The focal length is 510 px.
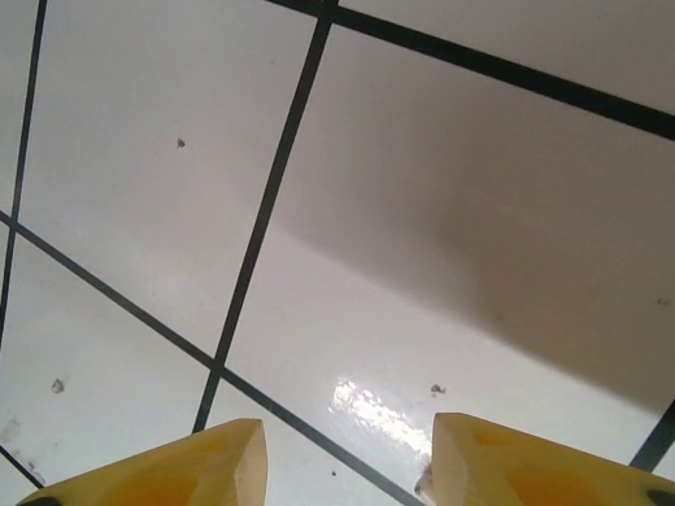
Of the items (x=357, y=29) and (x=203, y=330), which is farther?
(x=203, y=330)

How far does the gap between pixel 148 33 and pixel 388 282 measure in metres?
0.096

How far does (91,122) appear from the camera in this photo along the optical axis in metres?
0.158

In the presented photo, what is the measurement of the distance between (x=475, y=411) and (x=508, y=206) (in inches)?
1.84

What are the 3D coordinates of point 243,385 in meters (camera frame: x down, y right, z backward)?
(0.038, -0.027, -0.146)

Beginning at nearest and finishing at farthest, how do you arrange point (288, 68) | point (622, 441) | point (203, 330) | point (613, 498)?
point (613, 498) → point (622, 441) → point (288, 68) → point (203, 330)

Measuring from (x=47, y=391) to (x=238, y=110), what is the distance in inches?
5.36

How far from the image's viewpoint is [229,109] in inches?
5.23

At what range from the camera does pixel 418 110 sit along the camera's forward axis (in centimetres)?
11.0

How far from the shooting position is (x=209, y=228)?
142 mm

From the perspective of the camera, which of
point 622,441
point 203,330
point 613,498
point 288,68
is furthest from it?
point 203,330

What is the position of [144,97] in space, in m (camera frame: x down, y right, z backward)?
(-0.044, -0.055, -0.146)

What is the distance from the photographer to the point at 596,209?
9.8cm

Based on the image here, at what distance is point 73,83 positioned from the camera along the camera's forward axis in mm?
158

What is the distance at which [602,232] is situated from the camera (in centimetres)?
9.8

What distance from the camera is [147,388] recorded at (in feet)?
0.542

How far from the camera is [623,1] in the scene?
0.090 meters

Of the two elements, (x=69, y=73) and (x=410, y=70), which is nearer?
(x=410, y=70)

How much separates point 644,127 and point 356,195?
0.059m

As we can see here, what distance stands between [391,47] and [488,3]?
0.021 meters

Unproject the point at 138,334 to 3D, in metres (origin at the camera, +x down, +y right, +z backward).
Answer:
(0.026, -0.064, -0.163)

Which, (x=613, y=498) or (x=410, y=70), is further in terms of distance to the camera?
(x=410, y=70)

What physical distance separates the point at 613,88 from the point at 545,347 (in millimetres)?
52
